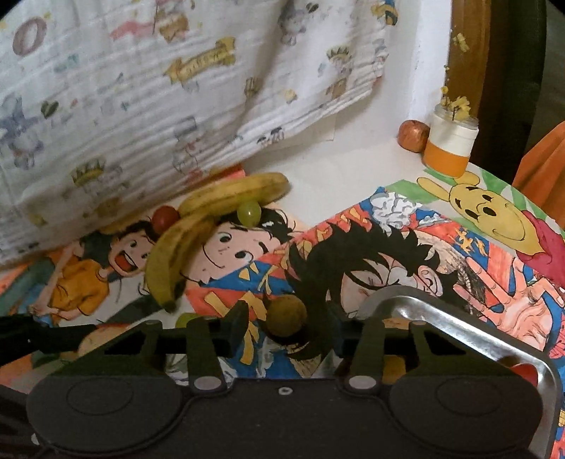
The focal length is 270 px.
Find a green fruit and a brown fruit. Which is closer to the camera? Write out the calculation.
Green fruit: pixel (250, 209), depth ≈ 25.5 cm
Brown fruit: pixel (412, 132), depth ≈ 40.4 cm
Depths: 25.5 < 40.4
Closer: green fruit
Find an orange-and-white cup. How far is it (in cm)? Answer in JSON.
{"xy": [452, 139], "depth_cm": 32.2}
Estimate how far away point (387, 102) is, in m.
0.405
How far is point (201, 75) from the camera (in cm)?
19.8
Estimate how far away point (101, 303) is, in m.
0.185
